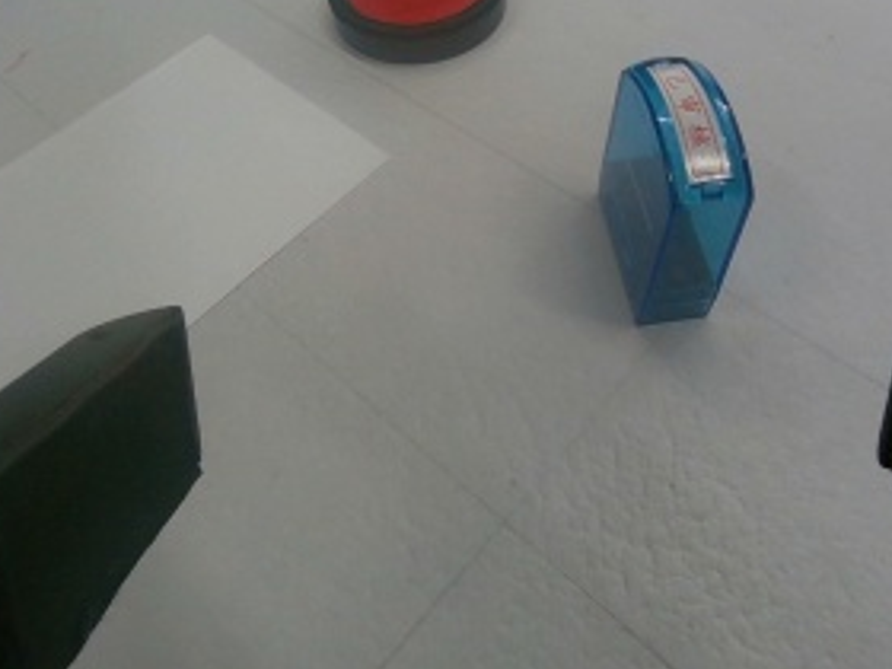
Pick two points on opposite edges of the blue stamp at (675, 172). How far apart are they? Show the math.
True size ≈ 6.9 cm
Opposite edges: (675, 58), (675, 320)
Size in the image = 320 - 58 = 262 px
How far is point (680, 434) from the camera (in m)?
0.179
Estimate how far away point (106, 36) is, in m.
0.280
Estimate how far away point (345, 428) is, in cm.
18.7
